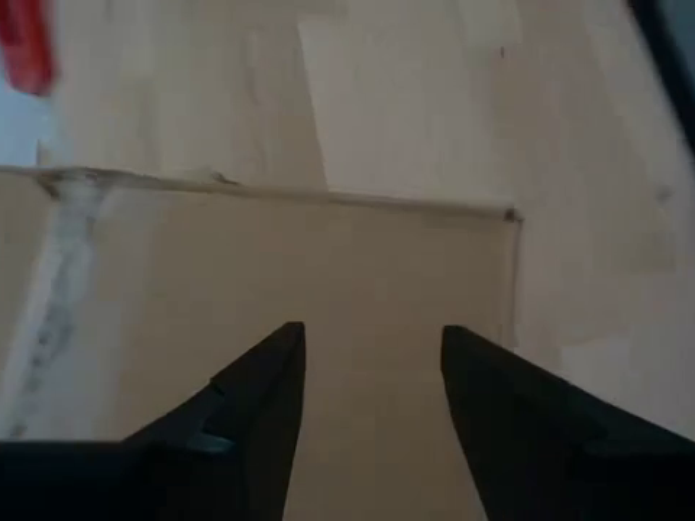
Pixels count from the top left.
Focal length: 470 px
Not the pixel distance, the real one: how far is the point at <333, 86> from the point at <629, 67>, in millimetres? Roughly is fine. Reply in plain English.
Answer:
Measured point to point, the point at <333, 86> and the point at <629, 67> are 220 mm apart.
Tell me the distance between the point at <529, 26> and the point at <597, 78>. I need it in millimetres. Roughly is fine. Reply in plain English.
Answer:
distance from the point at <529, 26> to the point at <597, 78> is roughly 66 mm
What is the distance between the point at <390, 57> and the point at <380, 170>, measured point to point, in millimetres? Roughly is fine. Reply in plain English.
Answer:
The point at <380, 170> lies at a distance from the point at <390, 57> of about 98 mm.
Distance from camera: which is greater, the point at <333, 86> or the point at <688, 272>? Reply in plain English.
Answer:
Of the point at <333, 86> and the point at <688, 272>, the one with the larger depth is the point at <333, 86>.
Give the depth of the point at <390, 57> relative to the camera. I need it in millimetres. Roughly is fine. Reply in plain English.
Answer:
Seen from the camera, the point at <390, 57> lies at a depth of 374 mm.
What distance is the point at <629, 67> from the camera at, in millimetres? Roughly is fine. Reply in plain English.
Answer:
The point at <629, 67> lies at roughly 350 mm from the camera.
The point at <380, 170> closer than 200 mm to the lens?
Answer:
no
